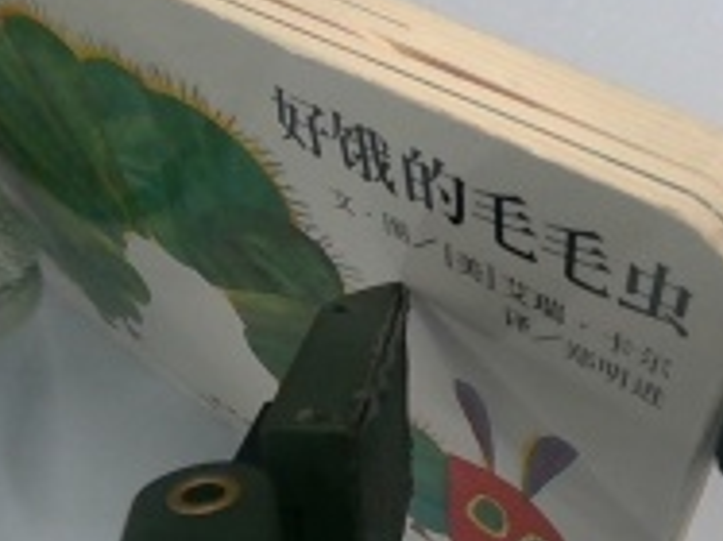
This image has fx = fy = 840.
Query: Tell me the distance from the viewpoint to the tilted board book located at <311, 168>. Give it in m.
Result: 0.096 m
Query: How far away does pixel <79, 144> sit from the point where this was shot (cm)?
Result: 15.7 cm
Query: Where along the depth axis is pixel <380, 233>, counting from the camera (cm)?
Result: 9.5 cm
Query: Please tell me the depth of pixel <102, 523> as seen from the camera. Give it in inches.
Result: 7.8 in
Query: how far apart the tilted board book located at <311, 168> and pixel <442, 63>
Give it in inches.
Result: 0.9 in
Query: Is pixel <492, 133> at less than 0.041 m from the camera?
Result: No
